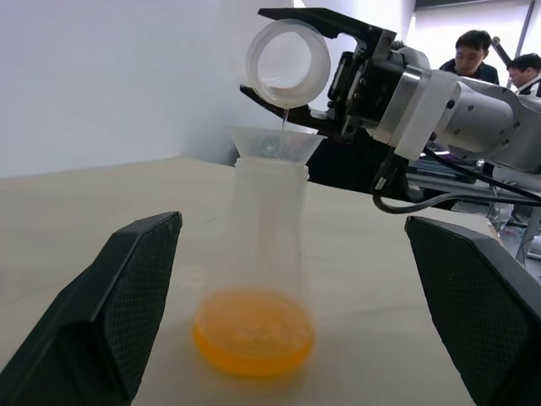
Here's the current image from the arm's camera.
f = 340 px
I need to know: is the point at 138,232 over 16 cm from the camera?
No.
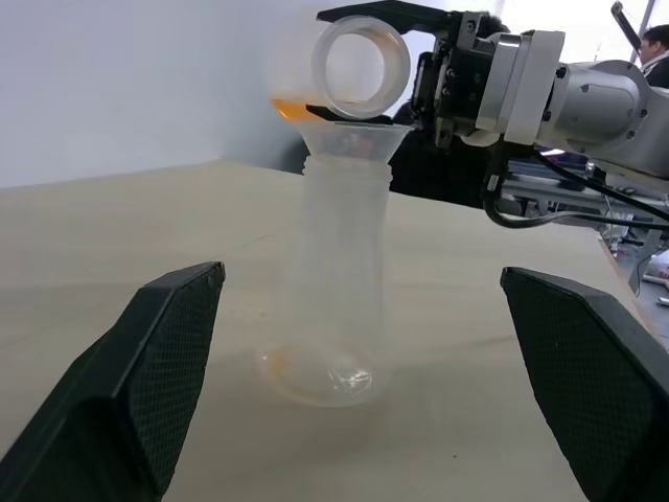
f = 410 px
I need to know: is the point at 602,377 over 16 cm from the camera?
No.
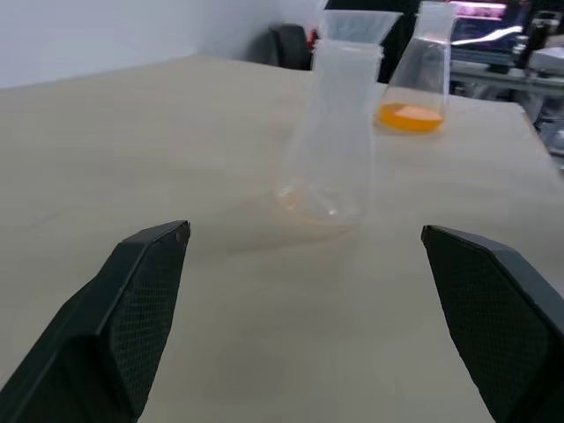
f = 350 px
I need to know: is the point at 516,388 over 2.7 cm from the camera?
Yes.
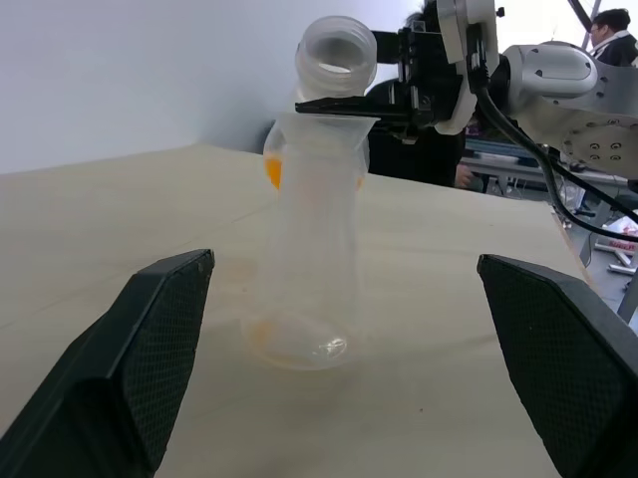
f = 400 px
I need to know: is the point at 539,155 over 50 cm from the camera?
No.
